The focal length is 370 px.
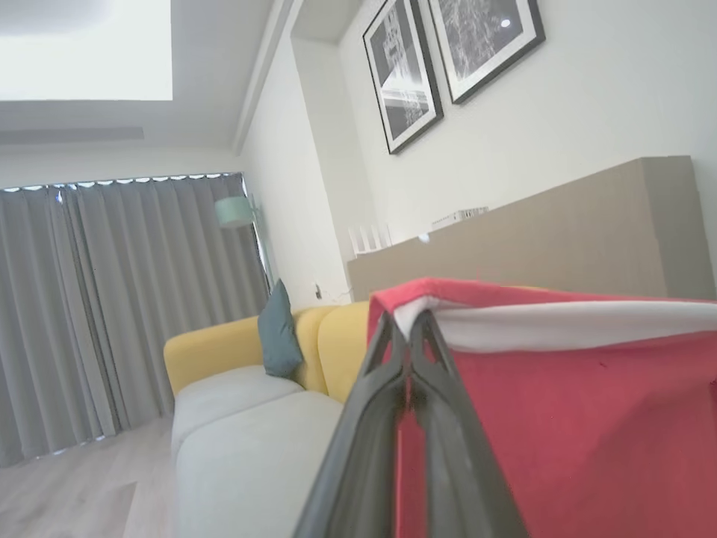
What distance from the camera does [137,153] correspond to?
3.612 metres

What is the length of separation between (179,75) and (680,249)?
3.113 m

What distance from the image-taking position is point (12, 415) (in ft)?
9.670

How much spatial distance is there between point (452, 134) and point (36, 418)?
3690mm

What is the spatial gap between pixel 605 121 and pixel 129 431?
377.7 centimetres

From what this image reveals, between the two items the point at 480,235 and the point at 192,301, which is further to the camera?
the point at 192,301

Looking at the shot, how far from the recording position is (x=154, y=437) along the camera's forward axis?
2.754m

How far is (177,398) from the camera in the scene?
2.307 m

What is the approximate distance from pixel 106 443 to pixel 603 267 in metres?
3.530

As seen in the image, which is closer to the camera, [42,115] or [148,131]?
[42,115]

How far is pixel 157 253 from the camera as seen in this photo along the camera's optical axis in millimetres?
3582

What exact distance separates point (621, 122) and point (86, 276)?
12.704 ft

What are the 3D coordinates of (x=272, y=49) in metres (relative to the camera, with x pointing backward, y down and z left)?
(-2.423, -1.388, 0.533)

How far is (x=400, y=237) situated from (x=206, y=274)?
242.8 cm

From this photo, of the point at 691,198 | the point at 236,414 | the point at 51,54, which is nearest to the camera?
the point at 691,198

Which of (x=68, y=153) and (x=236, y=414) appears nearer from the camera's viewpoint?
(x=236, y=414)

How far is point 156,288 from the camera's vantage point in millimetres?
3529

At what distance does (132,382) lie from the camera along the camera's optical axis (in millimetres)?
3321

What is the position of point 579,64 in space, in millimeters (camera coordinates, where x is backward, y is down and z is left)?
(-985, -591, -634)

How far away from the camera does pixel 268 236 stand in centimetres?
351.8

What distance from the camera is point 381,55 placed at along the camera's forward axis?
1.804m

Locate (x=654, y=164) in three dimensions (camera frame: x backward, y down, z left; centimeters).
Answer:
(-68.4, -21.9, -61.2)

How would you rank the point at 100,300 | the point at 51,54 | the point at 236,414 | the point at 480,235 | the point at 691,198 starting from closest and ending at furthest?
the point at 691,198 → the point at 480,235 → the point at 236,414 → the point at 51,54 → the point at 100,300
